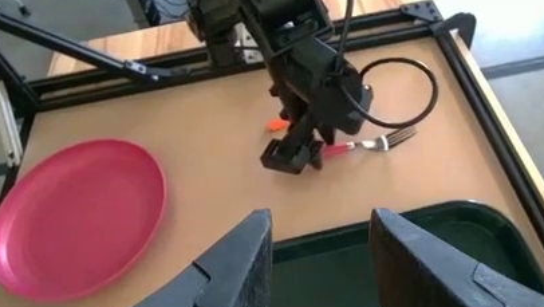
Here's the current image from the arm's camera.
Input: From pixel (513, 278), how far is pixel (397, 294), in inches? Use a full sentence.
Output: A string stretched from pixel (513, 278) to pixel (397, 294) would measure 19.8 in.
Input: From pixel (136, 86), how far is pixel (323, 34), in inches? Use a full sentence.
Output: A string stretched from pixel (136, 86) to pixel (323, 34) would measure 19.7 in.
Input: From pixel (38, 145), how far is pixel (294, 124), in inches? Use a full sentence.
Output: A string stretched from pixel (38, 145) to pixel (294, 124) would measure 20.4 in.
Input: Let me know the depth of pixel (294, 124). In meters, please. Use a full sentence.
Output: From the viewpoint of this photo, pixel (294, 124) is 0.561 m away.
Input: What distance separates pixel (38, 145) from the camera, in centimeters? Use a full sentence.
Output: Looking through the camera, pixel (38, 145) is about 81.2 cm away.
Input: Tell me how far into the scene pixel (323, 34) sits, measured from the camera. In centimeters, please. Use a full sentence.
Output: Seen from the camera, pixel (323, 34) lies at a depth of 45.9 cm.
